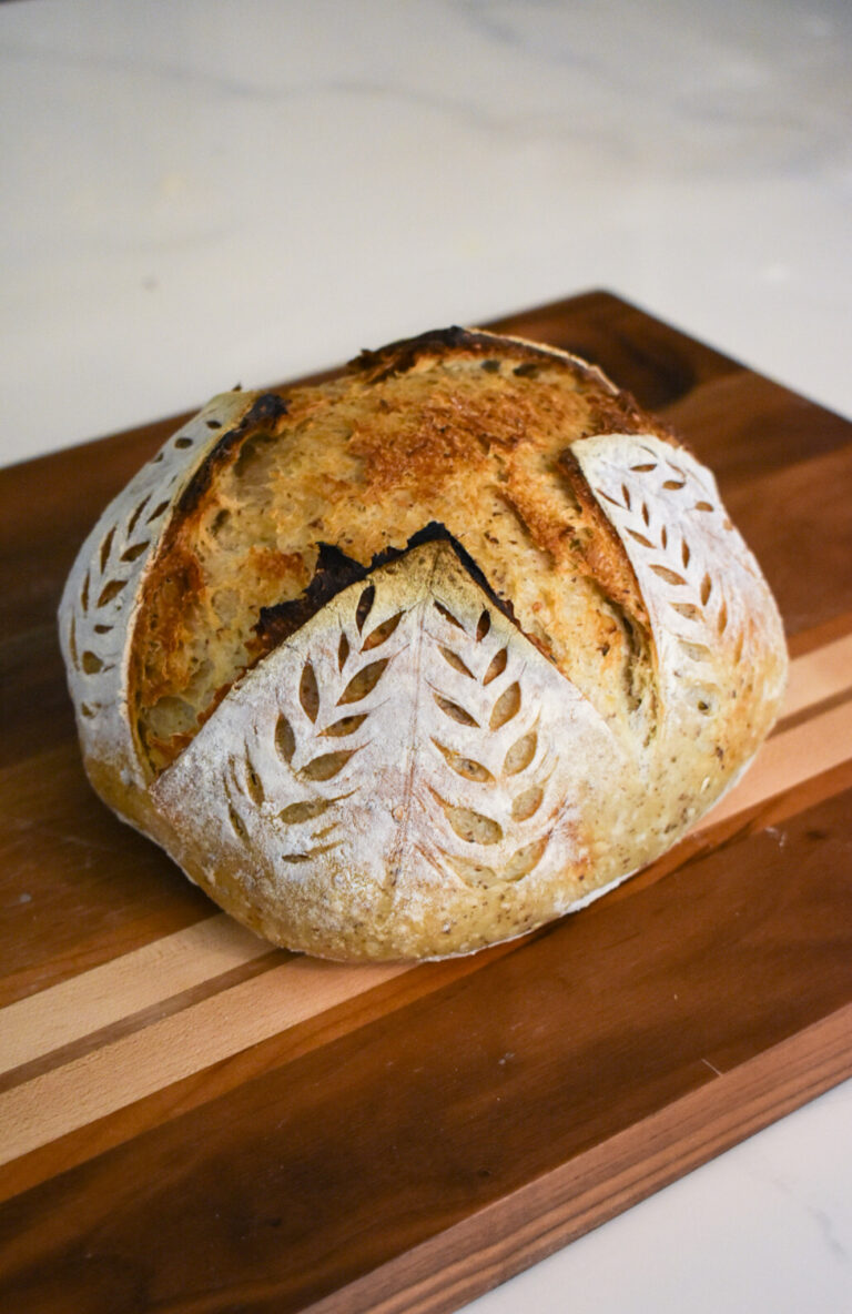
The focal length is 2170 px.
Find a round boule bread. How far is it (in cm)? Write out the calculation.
Pixel: (417, 649)
Endpoints: (71, 691), (770, 597)
Span in pixels = sqrt((770 - 71)**2 + (691 - 597)**2) = 705 px
Physical span ~ 22.0 cm
Depth = focal length * physical span / span in pixels = 2170 * 22.0 / 705 = 67.7 cm
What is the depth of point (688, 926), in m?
0.70
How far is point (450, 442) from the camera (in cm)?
69.2
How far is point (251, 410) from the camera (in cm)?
71.4
